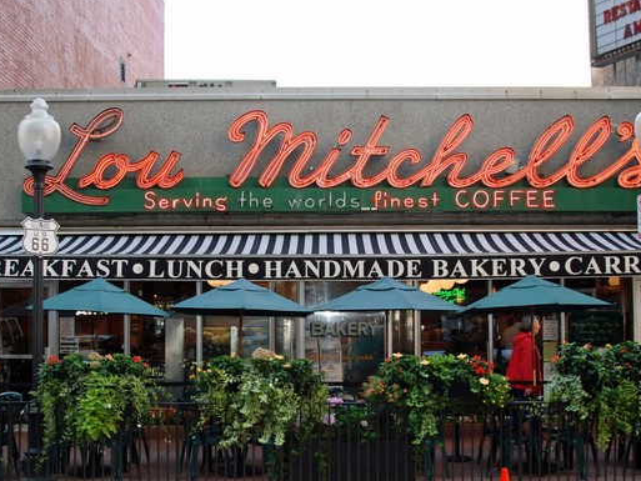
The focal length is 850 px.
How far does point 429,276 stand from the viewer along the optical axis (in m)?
13.5

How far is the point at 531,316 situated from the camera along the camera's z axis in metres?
11.8

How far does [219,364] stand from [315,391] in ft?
3.67

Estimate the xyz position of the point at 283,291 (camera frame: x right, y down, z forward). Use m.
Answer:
(-0.67, 0.91, 15.06)

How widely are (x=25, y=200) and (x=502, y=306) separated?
8.73m

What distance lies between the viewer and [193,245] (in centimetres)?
1435

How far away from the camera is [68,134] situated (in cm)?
1533

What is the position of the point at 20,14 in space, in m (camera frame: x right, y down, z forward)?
(-6.88, -5.19, 19.56)

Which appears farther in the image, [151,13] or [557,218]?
[151,13]

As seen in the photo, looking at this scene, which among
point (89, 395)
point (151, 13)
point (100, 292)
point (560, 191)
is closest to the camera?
point (89, 395)

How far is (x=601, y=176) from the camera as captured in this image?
1482cm

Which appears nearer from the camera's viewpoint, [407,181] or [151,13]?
[407,181]

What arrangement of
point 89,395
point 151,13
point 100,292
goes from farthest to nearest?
point 151,13
point 100,292
point 89,395

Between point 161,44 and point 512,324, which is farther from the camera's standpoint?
point 161,44

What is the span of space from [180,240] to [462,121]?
5.39m

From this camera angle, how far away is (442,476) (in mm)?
10108

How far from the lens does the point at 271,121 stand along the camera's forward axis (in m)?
15.3

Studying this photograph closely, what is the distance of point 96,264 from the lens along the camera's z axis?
13.7m

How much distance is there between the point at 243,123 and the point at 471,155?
4.13 meters

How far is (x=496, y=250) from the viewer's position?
1372 centimetres

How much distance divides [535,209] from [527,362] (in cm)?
390

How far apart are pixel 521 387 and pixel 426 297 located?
1.82 m

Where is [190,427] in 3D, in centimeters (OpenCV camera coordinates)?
(-145, 210, 944)
